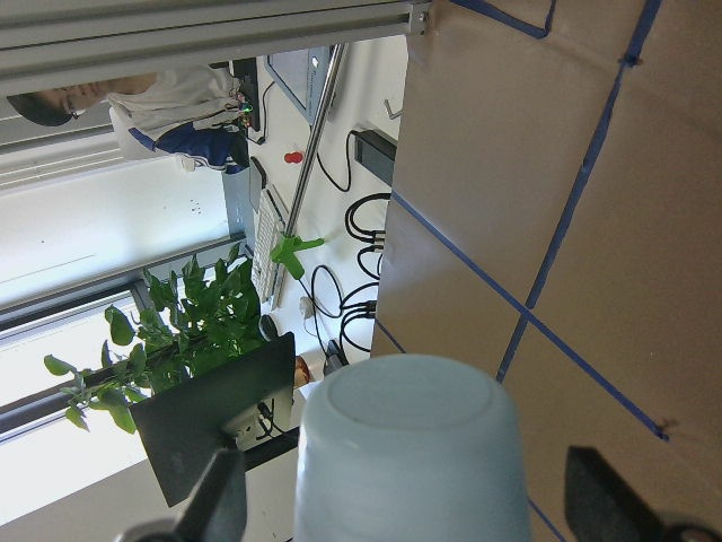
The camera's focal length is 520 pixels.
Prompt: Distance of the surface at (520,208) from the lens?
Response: 19.3 inches.

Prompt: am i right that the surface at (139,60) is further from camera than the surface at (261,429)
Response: No.

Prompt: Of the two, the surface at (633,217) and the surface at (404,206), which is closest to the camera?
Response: The surface at (633,217).

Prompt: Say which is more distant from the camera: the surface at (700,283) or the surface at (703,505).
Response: The surface at (703,505).

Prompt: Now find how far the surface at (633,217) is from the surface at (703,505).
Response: 9.7 inches.

